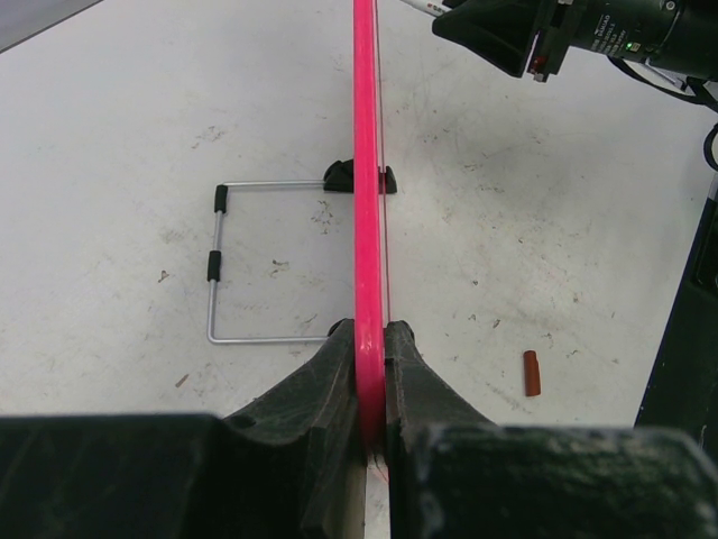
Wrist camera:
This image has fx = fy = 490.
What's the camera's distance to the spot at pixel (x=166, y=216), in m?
Around 0.443 m.
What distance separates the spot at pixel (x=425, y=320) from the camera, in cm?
It's about 43.7 cm away.
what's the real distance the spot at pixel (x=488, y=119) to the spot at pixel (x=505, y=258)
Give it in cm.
18.6 cm
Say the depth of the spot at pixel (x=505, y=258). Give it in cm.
Roughly 48.0 cm.
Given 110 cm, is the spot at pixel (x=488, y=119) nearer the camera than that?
yes
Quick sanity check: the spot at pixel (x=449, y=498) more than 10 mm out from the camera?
yes
